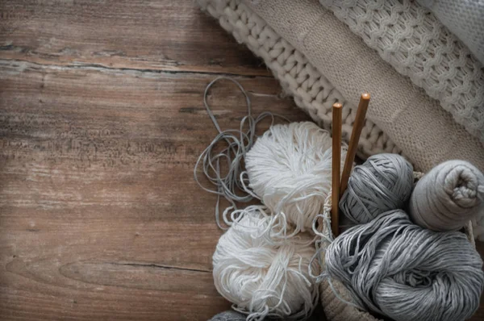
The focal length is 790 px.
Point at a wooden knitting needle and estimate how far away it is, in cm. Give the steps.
Pixel: (335, 165)
Opposite edges: (335, 236), (337, 102)
Span in the image = sqrt((337 - 335)**2 + (236 - 102)**2) = 134 px
Actual span ~ 10.7 cm
Depth = focal length * actual span / span in the image = 790 * 10.7 / 134 = 63.1 cm
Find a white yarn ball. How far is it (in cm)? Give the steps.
Pixel: (293, 171)
Opposite edges: (289, 123), (296, 232)
Span in the image = sqrt((296 - 289)**2 + (232 - 123)**2) = 109 px
Actual span ~ 10.1 cm
Depth = focal length * actual span / span in the image = 790 * 10.1 / 109 = 73.2 cm
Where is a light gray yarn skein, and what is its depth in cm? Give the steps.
Pixel: (377, 187)
Opposite edges: (344, 214), (408, 162)
Span in the image = sqrt((408 - 344)**2 + (214 - 162)**2) = 82 px
Actual span ~ 6.6 cm
Depth = focal length * actual span / span in the image = 790 * 6.6 / 82 = 63.6 cm
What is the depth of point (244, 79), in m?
0.821
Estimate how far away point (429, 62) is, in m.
0.681
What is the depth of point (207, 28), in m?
0.836
